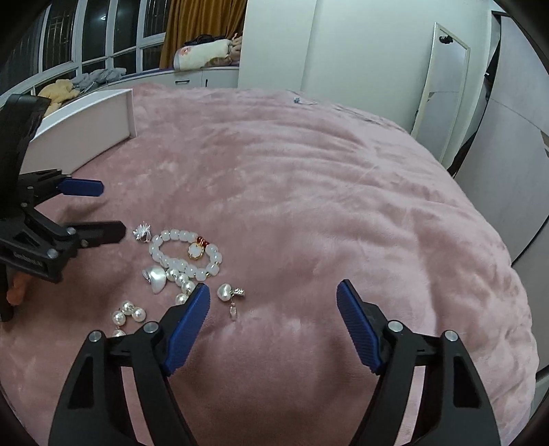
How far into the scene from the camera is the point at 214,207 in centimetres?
21.2

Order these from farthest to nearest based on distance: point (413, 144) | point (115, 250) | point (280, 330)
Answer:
point (413, 144) > point (115, 250) > point (280, 330)

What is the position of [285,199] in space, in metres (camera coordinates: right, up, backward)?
(0.012, 0.030, -0.223)

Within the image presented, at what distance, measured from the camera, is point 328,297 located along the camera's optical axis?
0.490 feet

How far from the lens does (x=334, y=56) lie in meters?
0.89

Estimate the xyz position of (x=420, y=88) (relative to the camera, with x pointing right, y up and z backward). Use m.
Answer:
(0.992, 0.949, -0.930)

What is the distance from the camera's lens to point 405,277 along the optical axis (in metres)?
0.16

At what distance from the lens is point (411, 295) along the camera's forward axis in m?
0.15

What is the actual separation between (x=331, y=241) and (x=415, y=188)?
0.20 metres

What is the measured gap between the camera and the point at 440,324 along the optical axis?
12.8 cm

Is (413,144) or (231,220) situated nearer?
(231,220)

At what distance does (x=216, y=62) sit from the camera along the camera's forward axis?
3.804 feet

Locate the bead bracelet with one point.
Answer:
(185, 252)

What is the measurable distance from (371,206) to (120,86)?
2257 millimetres

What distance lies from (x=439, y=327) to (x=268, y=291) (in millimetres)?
156

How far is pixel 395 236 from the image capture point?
19.3 centimetres

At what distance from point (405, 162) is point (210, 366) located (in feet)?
1.43

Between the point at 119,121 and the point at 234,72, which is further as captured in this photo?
the point at 234,72
